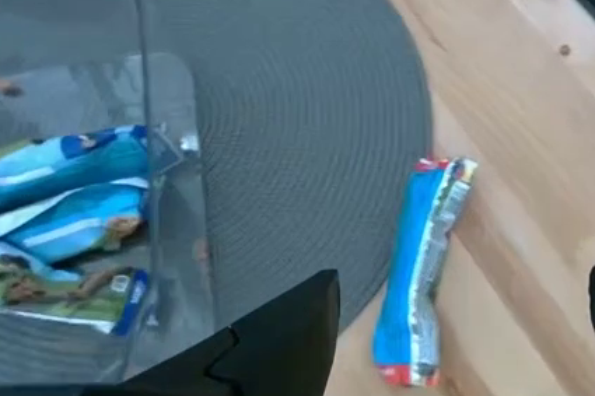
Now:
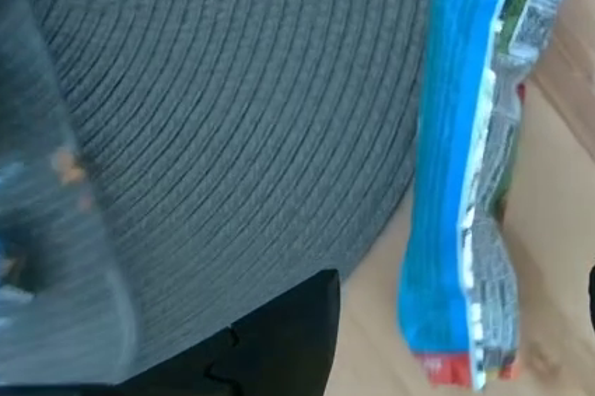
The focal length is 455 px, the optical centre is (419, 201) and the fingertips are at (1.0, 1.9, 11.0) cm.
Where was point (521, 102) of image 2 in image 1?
[447, 240]
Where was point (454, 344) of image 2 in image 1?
[402, 359]
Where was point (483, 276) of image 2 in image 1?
[421, 320]
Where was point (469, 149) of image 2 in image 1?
[418, 257]
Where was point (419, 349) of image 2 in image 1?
[383, 363]
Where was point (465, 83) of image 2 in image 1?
[417, 225]
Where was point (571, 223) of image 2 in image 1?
[472, 309]
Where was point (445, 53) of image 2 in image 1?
[411, 214]
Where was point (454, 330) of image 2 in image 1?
[403, 351]
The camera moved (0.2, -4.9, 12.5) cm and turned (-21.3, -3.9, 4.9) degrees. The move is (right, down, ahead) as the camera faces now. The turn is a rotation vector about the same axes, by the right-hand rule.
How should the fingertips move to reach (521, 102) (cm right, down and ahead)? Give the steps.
Same point in image 1: (447, 240)
Lens distortion: small
With the camera's turn undone = (447, 240) rotated by (21.3, 3.9, -4.9) degrees = (476, 63)
Shift in x = 476 − 521 = -45 px
Pixels from centre = 476 − 419 = 57 px
Depth = (focal length × move right − pixels from centre × move ahead) ÷ shift = (455 × 0.2 − 57 × 12.5) ÷ (-45) = (91 − 712.5) ÷ (-45) = -621.5 ÷ (-45) = 13.8 cm
Right of the camera = (x − centre x) × depth ÷ focal length = (521 − 419) × 13.8 ÷ 455 = 3.1 cm
Down from the camera = (y − centre y) × depth ÷ focal length = (102 − 201) × 13.8 ÷ 455 = -3.0 cm
From the fingertips = (right, down, depth) − fingertips = (3.1, -3.0, 13.8) − (1.0, 1.9, 11.0) = (2.1, -4.9, 2.8) cm
Between the fingers? no
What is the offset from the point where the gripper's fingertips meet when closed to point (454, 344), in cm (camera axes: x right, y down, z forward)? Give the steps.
Same point in image 1: (402, 359)
Lens distortion: small
With the camera's turn undone = (402, 359) rotated by (21.3, 3.9, -4.9) degrees = (439, 184)
Shift in y = 184 − 344 = -160 px
Pixels from centre = 184 − 201 = -17 px
Depth = (focal length × move down − pixels from centre × move ahead) ÷ shift = (455 × (-4.9) − (-17) × 12.5) ÷ (-160) = (-2229.5 − (-212.5)) ÷ (-160) = -2017 ÷ (-160) = 12.6 cm
Right of the camera = (x − centre x) × depth ÷ focal length = (454 − 419) × 12.6 ÷ 455 = 1.0 cm
Down from the camera = (y − centre y) × depth ÷ focal length = (344 − 201) × 12.6 ÷ 455 = 4.0 cm
From the fingertips = (right, down, depth) − fingertips = (1.0, 4.0, 12.6) − (1.0, 1.9, 11.0) = (0.0, 2.1, 1.6) cm
Between the fingers? no
